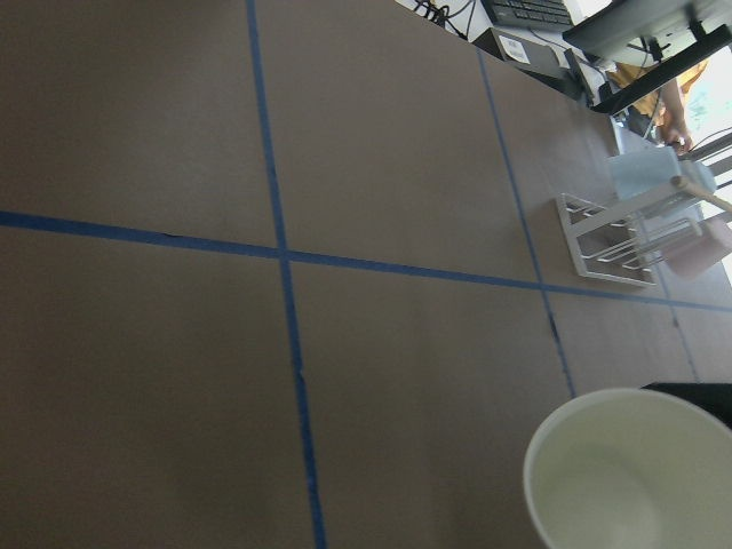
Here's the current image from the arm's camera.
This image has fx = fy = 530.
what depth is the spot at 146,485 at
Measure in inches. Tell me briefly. The distance between the lens and the spot at 146,485 is 13.6 inches.
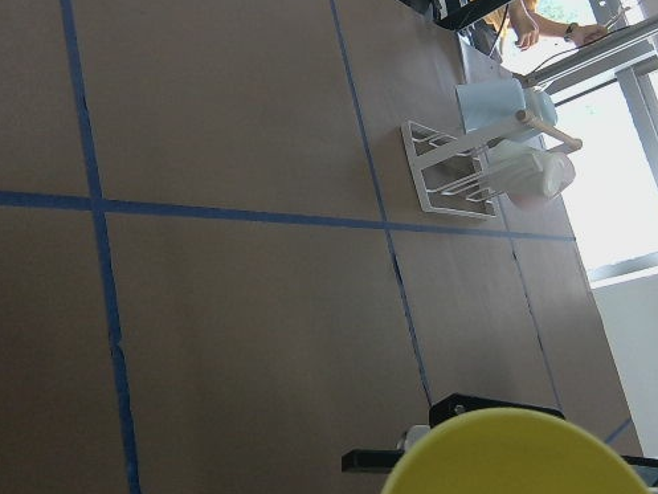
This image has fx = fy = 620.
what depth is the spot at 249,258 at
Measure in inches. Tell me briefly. The distance between the lens and the spot at 249,258 is 21.9 inches.
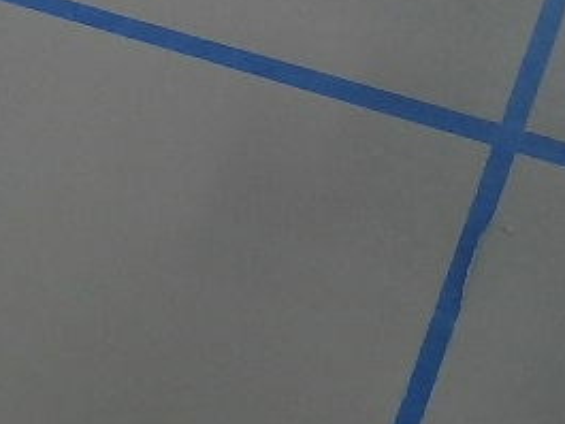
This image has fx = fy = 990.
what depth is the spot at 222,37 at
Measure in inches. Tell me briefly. The distance between the lens and the spot at 222,37 is 17.6 inches.
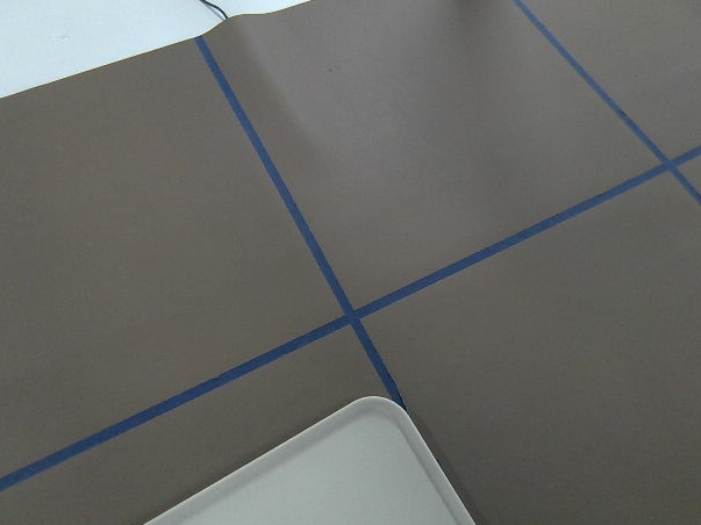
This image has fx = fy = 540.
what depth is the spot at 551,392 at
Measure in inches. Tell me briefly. The distance between the lens and the spot at 551,392 is 19.0 inches.
